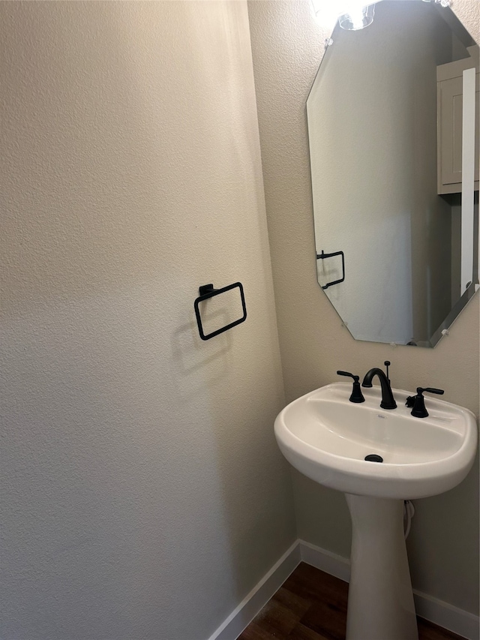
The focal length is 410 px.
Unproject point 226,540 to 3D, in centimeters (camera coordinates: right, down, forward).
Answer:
(-5, 75, 141)

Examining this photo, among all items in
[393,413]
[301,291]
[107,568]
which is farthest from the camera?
[301,291]

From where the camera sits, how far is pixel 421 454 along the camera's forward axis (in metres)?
1.19

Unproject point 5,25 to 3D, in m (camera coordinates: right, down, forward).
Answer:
(-0.46, -0.57, 0.80)

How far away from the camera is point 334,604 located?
1560mm

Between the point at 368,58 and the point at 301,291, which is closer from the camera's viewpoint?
the point at 368,58

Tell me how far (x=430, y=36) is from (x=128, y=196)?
2.94ft

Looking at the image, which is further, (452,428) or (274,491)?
(274,491)

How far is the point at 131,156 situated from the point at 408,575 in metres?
1.49

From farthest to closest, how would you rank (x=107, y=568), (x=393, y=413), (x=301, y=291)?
(x=301, y=291) → (x=393, y=413) → (x=107, y=568)

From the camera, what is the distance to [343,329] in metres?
1.41

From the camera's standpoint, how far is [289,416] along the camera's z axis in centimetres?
130

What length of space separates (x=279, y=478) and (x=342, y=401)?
1.61 ft

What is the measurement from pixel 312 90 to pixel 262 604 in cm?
184

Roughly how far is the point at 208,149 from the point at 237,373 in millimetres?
722

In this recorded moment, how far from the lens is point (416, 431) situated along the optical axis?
120cm

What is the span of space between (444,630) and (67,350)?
1561 millimetres

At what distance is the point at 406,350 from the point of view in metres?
1.29

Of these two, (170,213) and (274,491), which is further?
(274,491)

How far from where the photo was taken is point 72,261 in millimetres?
934

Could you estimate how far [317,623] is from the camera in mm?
1491

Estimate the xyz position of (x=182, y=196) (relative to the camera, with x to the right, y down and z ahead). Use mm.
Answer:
(-164, -352, 1179)

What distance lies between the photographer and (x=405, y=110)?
1.18 meters
